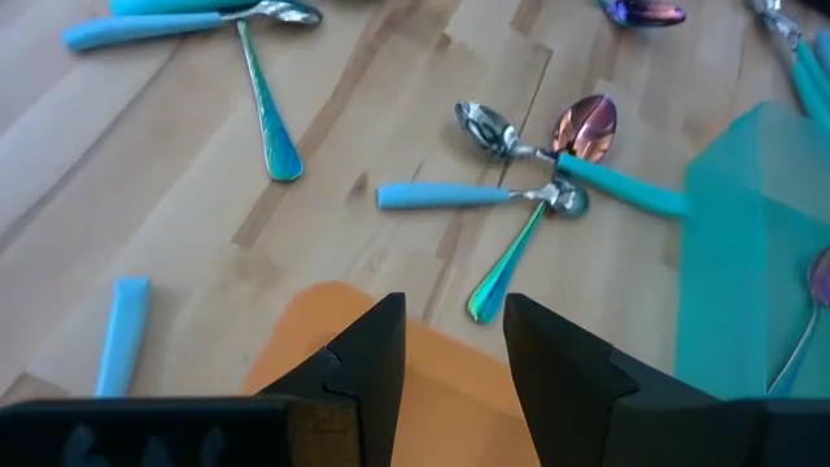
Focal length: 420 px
Q: If the arms must not cross, with one working from the image's left and the other from its right, which object goes to the right arm, the teal-blue handle @ [652, 199] or the blue handle @ [398, 195]?
A: the teal-blue handle
Q: If the aim is to nudge the blue handle @ [398, 195] so it ends up further from the teal-blue handle @ [652, 199], should the gripper contact the blue handle @ [398, 195] on its left or right side from the camera's perspective?
A: right
